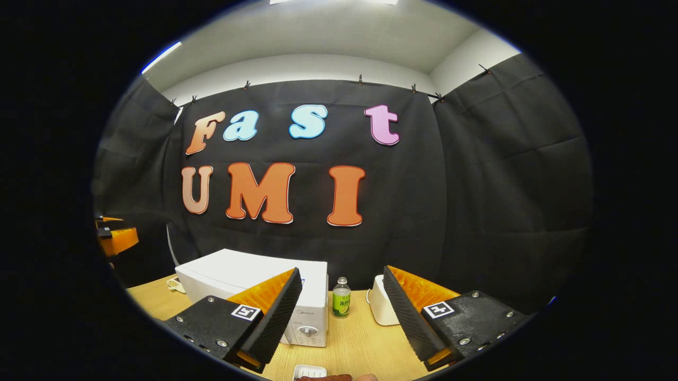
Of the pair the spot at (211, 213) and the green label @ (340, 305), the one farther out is the spot at (211, 213).
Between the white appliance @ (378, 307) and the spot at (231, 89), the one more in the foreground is the white appliance @ (378, 307).
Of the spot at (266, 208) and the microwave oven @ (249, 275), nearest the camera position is the microwave oven @ (249, 275).
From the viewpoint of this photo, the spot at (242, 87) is 77.1 cm away.
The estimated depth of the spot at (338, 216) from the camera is 74.2 cm.
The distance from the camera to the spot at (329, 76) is 90.4 cm.
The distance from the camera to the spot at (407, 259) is 75.2 cm.
